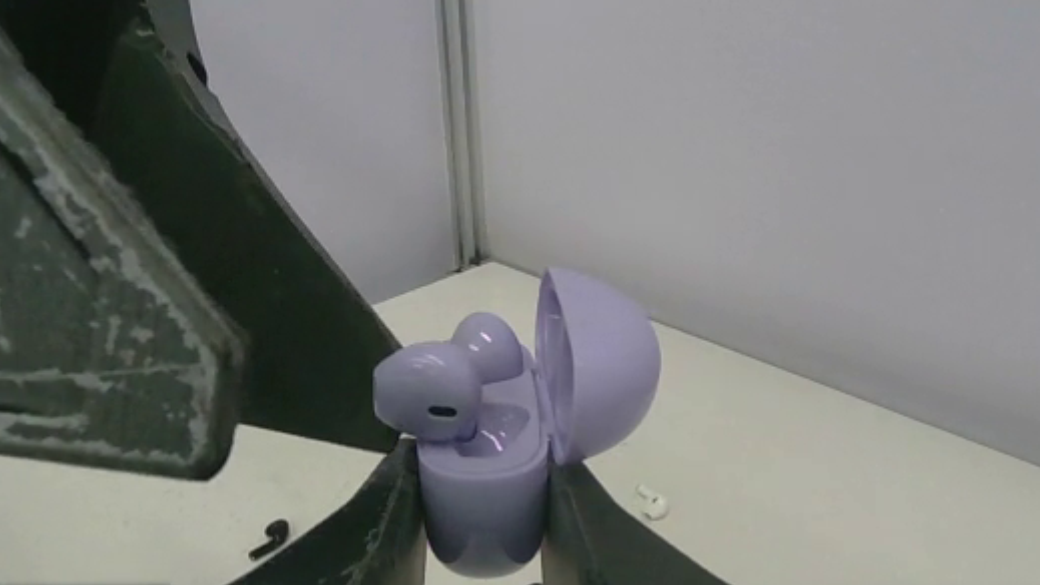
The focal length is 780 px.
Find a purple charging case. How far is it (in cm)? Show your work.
Location: (578, 399)
Edges: (422, 479), (657, 354)
Apparent size = sqrt((657 - 422)^2 + (479 - 354)^2) = 266 px
Physical size ≈ 4.0 cm
Depth = focal length * physical size / apparent size = 780 * 4.0 / 266 = 11.7 cm
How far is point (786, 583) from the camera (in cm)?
44.5
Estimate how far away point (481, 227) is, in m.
0.949
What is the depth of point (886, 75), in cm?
54.2
